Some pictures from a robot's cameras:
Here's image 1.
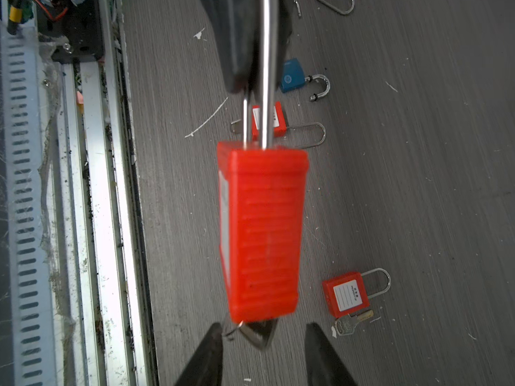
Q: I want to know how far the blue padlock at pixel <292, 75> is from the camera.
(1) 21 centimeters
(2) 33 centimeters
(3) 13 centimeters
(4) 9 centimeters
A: 2
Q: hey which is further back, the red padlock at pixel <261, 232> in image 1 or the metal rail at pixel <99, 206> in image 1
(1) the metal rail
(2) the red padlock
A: 1
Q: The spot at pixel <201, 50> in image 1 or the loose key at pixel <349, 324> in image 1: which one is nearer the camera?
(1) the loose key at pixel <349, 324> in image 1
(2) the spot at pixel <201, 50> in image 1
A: 1
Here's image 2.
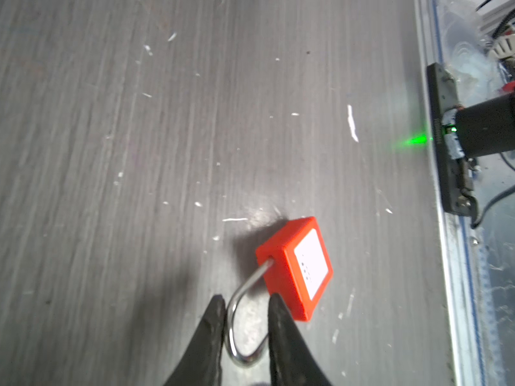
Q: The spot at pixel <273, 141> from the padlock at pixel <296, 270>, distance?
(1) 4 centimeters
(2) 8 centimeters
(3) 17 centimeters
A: 2
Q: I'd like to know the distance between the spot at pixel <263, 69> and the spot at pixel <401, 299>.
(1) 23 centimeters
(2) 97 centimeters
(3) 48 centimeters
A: 1
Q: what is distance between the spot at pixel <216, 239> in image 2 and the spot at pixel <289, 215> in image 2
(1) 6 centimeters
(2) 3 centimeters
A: 1
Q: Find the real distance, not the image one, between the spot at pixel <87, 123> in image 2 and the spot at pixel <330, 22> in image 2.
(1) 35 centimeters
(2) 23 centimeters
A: 2
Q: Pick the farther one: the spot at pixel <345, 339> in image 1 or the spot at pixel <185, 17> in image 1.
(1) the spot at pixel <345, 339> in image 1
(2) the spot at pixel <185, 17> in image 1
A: 2
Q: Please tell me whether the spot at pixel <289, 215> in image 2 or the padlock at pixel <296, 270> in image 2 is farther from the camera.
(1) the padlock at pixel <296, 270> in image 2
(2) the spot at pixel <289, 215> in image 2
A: 2
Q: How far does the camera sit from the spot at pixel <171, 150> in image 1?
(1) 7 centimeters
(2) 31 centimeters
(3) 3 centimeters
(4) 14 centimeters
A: 2
